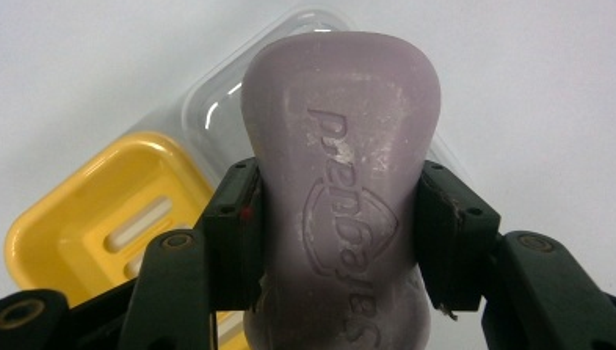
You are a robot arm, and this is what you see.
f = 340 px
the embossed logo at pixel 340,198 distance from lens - 6.9 centimetres
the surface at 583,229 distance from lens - 17.6 centimetres
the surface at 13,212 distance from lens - 18.1 centimetres
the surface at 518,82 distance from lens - 17.4 centimetres
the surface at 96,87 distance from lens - 17.8 centimetres
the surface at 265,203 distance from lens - 7.8 centimetres
